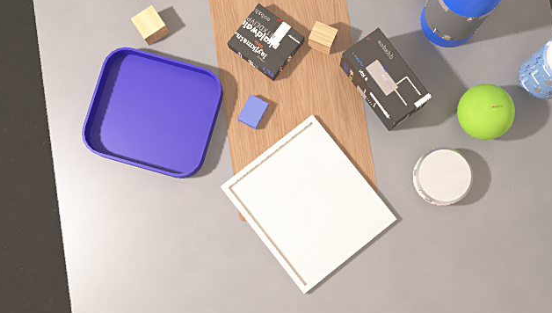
Question: Going by depth from the camera, is the surface at (20, 190) the nearer one relative to the cube at pixel (149, 25)?
Answer: no

Question: Find the distance between the tray at pixel (308, 203) and the surface at (108, 136). [centimetres]
Answer: 32.1

Question: How far into the scene is the surface at (39, 158), counting from the camera? [centimetres]
Answer: 200.2

Question: How far is the surface at (159, 143) from where the picture was taken? [centimetres]
Answer: 116.4

Question: Camera distance of the tray at pixel (308, 203)? [centimetres]
Answer: 114.7

Question: Give the depth of the block at pixel (253, 112) relative to the camera. [centimetres]
Answer: 115.1

Question: How far does the camera sit from the surface at (441, 151)? [centimetres]
Answer: 111.9

Question: Give the depth of the surface at (180, 126) relative to the camera. [centimetres]
Answer: 116.7

